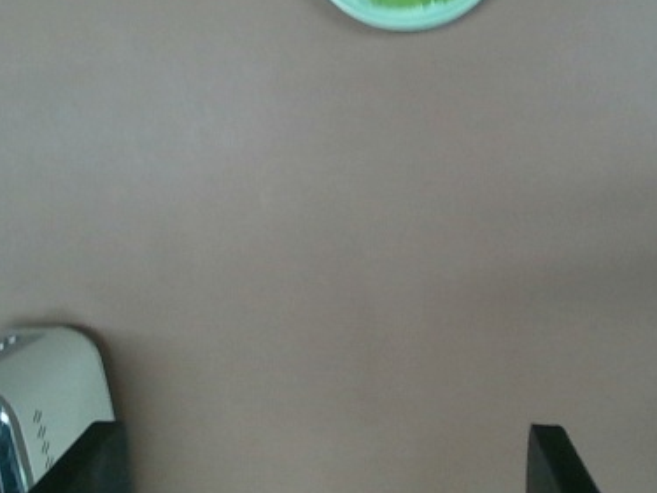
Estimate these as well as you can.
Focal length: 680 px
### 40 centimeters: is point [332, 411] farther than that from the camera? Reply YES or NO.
YES

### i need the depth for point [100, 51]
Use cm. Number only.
66.1

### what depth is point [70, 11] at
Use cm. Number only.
65.7

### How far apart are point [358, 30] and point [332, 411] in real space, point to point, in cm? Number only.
38.0

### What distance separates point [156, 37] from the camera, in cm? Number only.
65.4

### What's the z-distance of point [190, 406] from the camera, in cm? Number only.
71.5

